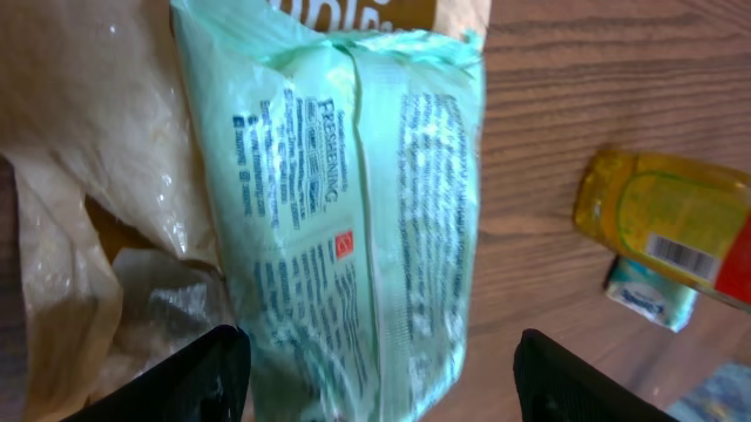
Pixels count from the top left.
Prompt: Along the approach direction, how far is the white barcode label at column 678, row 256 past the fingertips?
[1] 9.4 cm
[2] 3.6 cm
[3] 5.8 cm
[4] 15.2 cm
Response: [1]

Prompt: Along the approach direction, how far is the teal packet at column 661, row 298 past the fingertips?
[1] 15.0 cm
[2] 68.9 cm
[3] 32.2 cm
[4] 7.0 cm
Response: [1]

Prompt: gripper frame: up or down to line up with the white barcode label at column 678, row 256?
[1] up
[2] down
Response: [2]

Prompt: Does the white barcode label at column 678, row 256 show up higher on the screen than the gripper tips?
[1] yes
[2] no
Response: [1]

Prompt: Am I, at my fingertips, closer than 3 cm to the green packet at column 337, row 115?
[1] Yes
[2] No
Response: [2]

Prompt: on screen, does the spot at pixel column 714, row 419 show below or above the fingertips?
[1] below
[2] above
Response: [1]

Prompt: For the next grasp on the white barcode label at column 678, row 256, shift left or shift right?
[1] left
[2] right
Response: [2]

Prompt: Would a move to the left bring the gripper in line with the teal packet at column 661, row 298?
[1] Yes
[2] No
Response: [2]

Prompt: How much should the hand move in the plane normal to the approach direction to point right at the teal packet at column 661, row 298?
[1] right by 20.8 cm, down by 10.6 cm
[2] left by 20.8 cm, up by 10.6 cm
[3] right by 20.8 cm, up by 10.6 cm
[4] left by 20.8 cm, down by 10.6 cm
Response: [1]

